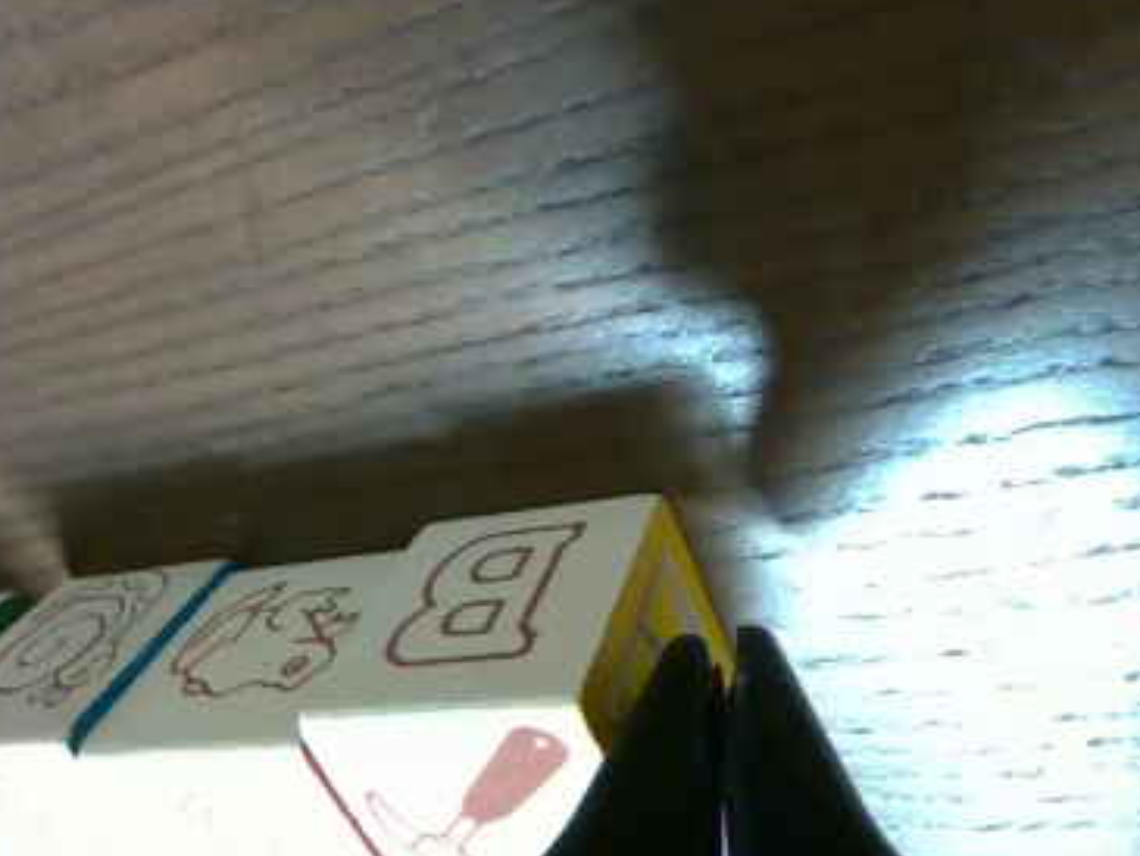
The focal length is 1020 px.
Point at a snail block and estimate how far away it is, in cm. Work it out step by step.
Location: (535, 604)
Edge pixels: (355, 820), (669, 511)
Apparent span = sqrt((669 - 355)^2 + (820 - 511)^2) = 441 px
Physical span: about 4.4 cm
Depth = focal length * physical span / apparent span = 1020 * 4.4 / 441 = 10.2 cm
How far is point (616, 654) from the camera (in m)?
0.09
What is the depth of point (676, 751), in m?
0.07
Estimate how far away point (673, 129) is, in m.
0.09
